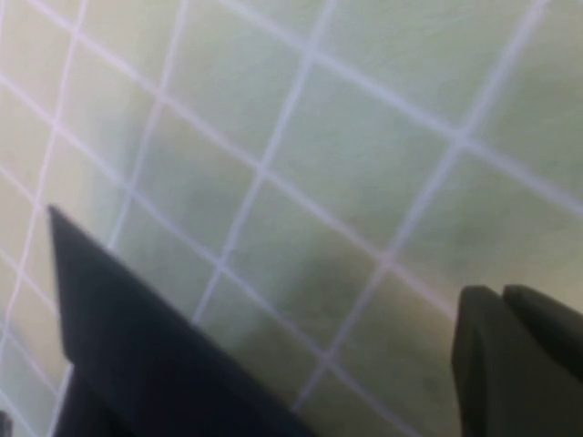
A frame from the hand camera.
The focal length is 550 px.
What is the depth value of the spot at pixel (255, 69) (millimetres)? 174 millimetres
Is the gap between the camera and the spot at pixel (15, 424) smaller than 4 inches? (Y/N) N
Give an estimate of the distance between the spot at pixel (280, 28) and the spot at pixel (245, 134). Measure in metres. 0.034 metres
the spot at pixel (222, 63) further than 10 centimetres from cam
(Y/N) Y
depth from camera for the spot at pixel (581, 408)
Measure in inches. 3.0 inches
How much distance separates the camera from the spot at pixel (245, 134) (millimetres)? 179 millimetres
